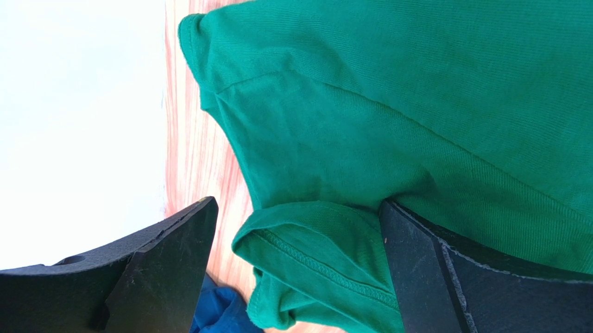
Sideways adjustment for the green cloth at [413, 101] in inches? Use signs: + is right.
1.7
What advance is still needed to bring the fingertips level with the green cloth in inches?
0.6
